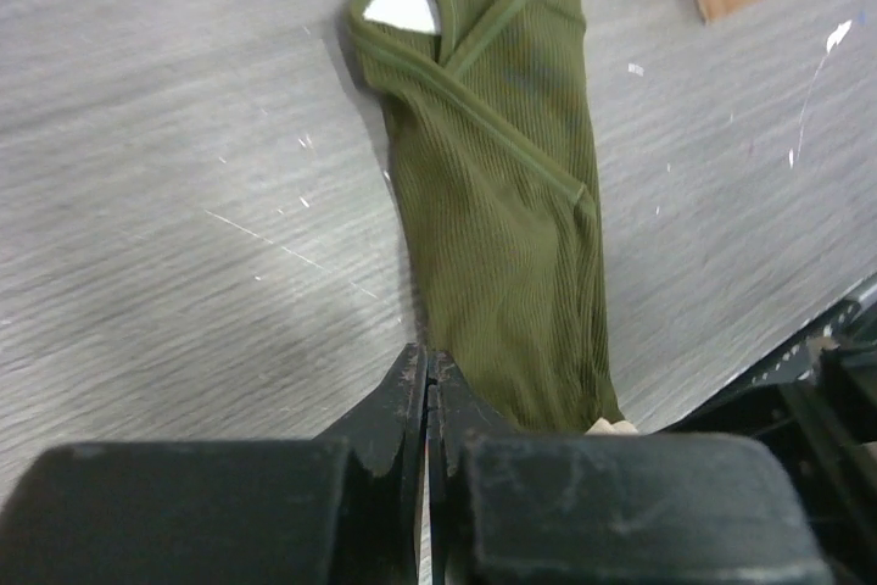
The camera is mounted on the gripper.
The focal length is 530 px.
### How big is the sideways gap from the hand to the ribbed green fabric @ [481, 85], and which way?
right 2.3 cm

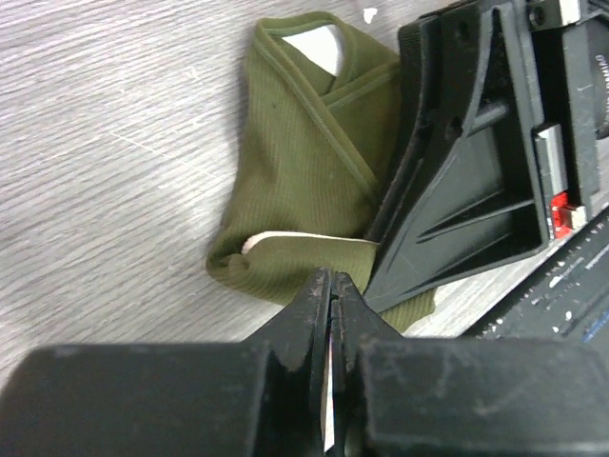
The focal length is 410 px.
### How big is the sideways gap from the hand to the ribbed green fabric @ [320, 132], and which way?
left 0.5 cm

